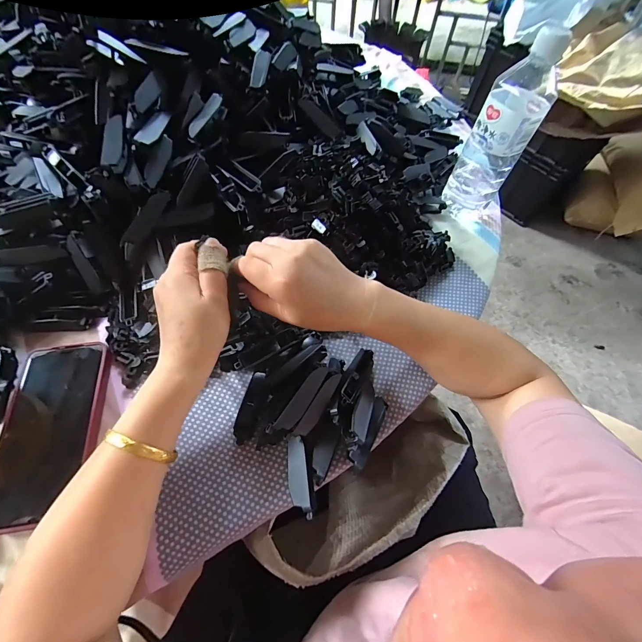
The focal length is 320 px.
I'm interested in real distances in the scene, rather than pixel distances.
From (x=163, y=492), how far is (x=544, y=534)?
299 mm

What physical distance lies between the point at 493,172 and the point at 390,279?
0.23 metres

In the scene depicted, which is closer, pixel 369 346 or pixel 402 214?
pixel 369 346

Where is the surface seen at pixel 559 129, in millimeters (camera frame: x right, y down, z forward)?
(923, -741, 1241)

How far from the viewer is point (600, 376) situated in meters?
1.29

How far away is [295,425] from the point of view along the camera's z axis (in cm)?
27.5

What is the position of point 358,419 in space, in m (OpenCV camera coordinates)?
(0.034, 0.090, 0.293)

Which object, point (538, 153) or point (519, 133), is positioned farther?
point (538, 153)

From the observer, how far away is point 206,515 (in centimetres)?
27.4

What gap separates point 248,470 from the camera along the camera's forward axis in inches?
11.56

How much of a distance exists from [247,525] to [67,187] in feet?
1.33

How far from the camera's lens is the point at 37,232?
349 mm

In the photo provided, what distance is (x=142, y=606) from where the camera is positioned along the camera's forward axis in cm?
30.1

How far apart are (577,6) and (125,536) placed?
1.99m

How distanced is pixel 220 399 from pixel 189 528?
110 millimetres

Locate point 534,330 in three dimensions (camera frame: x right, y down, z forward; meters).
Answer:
(0.907, 0.040, 1.365)

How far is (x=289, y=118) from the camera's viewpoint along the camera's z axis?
0.43 meters

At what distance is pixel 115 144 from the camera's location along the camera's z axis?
0.35 meters

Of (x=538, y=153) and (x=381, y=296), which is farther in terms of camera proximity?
(x=538, y=153)

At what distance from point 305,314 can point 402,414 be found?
156mm

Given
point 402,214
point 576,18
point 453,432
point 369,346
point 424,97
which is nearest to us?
point 369,346

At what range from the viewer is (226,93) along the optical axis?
0.40m

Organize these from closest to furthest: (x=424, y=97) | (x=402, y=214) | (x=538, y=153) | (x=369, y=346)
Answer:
(x=369, y=346) → (x=402, y=214) → (x=424, y=97) → (x=538, y=153)
